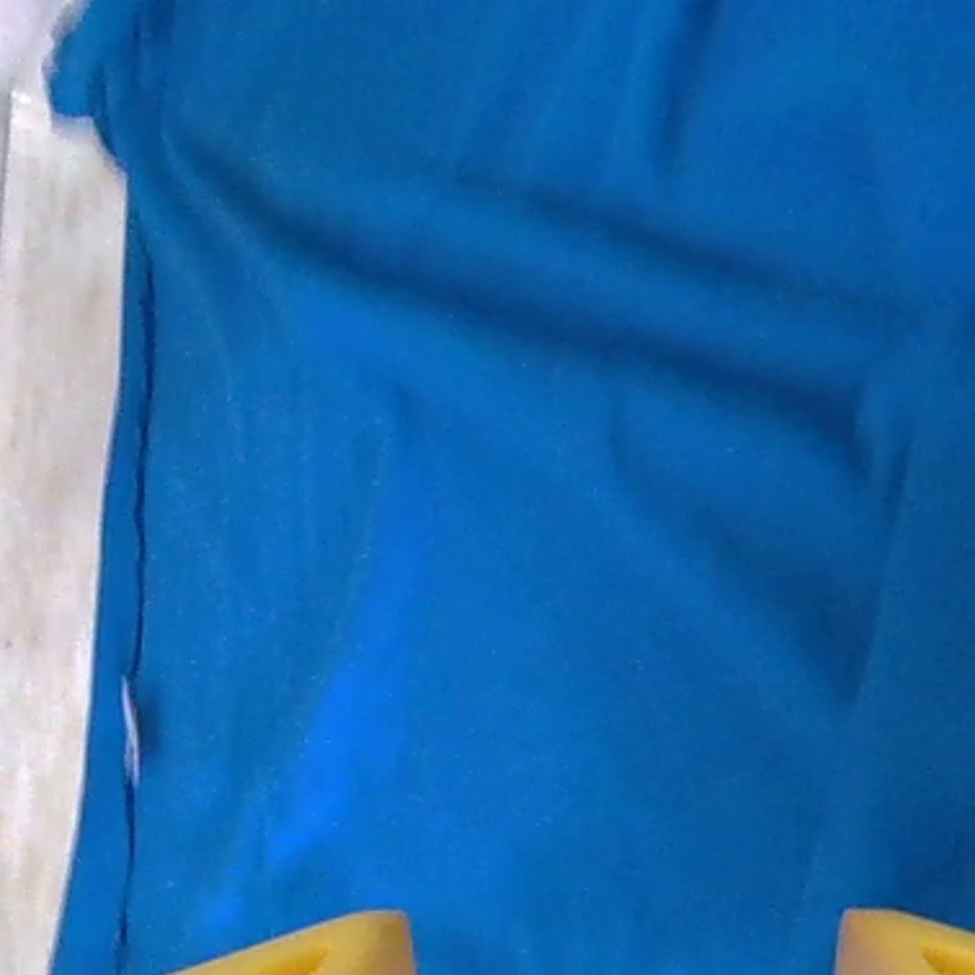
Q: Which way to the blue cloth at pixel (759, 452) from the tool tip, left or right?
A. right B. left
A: A
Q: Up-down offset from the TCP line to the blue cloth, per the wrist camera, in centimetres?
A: 1.6 cm up
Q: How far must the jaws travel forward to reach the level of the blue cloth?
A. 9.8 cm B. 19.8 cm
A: A
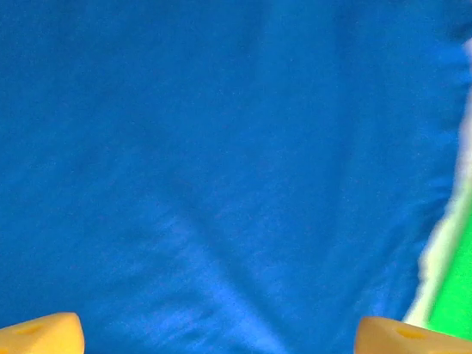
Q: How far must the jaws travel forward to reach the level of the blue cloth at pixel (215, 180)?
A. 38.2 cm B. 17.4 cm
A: B
